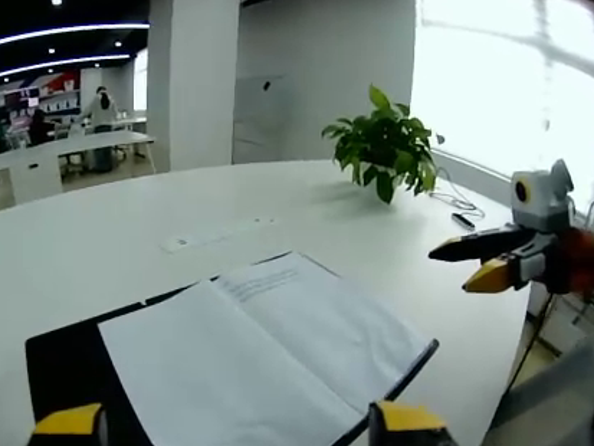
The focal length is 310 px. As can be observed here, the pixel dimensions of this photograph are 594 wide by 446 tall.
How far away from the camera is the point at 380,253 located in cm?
64.4

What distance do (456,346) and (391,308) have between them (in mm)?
125

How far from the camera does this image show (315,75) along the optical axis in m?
2.902

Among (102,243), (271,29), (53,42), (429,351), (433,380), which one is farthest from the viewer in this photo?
(53,42)

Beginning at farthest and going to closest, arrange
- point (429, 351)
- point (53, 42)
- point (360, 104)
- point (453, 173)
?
point (53, 42)
point (360, 104)
point (453, 173)
point (429, 351)

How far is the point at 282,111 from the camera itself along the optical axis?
3252mm

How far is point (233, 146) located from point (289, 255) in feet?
11.688

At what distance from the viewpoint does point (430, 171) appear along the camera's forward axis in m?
0.958

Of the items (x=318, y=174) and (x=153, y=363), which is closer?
(x=153, y=363)

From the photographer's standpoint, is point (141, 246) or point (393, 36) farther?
point (393, 36)

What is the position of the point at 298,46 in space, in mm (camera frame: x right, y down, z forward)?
(107, -1947, 2947)

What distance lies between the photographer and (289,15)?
2.911 metres

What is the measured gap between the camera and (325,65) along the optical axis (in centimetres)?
280.1

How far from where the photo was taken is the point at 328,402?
27.3 cm

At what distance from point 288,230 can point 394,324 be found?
0.348 meters

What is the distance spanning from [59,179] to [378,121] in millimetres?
2112

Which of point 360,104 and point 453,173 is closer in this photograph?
point 453,173

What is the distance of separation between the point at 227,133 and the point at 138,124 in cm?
277.0

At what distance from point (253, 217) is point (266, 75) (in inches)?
122.26

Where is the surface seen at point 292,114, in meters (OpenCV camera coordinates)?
(-0.010, -1.191, 3.183)

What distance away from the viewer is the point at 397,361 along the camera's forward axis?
334mm

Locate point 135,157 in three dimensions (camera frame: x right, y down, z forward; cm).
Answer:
(-260.7, -118.4, 447.2)

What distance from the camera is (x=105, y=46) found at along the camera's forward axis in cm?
509.5
